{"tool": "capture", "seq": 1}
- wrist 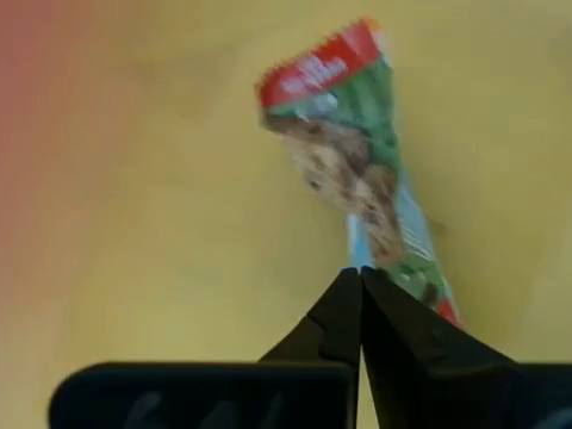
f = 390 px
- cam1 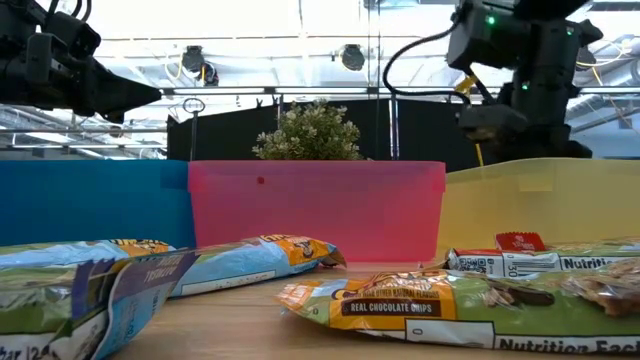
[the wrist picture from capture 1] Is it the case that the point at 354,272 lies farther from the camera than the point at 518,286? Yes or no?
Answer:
No
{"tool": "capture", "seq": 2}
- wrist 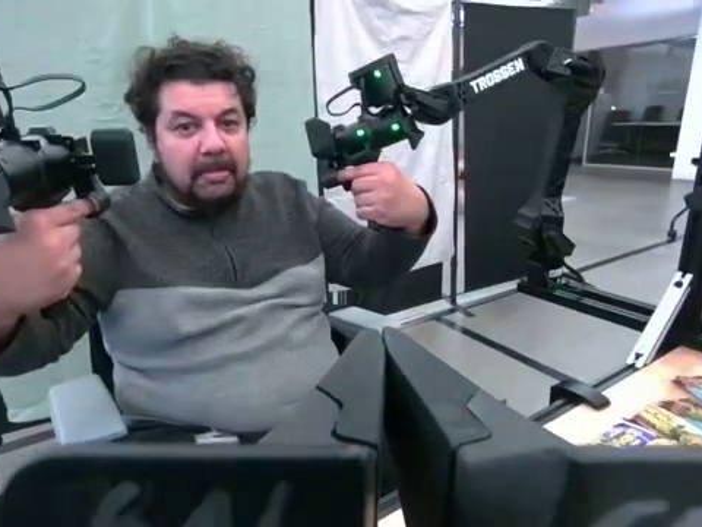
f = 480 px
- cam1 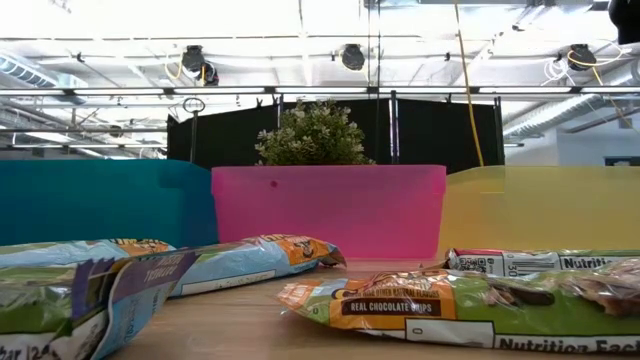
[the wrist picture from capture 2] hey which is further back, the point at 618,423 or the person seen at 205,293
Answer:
The person seen at 205,293
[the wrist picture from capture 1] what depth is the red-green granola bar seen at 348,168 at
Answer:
Approx. 11.3 centimetres
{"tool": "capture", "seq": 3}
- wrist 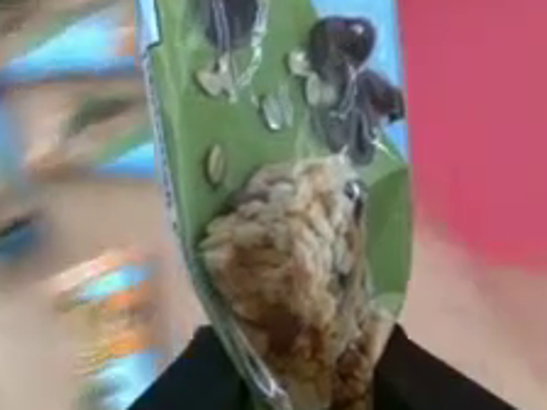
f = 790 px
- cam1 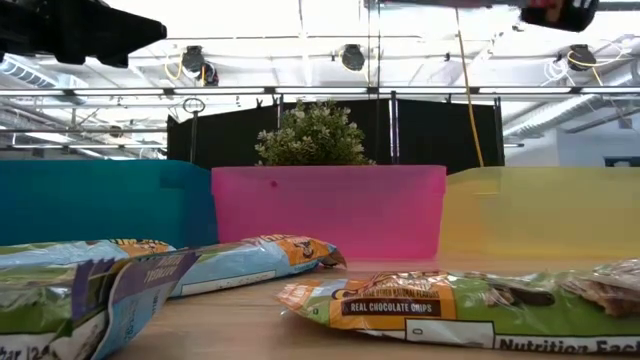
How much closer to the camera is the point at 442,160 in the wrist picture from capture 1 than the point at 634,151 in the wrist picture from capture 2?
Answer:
469.2 centimetres
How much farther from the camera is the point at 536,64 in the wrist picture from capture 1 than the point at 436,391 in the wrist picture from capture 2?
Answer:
4.6 centimetres
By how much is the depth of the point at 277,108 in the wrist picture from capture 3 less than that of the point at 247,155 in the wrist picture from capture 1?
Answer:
5.9 centimetres
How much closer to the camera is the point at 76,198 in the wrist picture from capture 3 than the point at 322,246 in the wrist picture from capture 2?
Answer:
55.7 centimetres
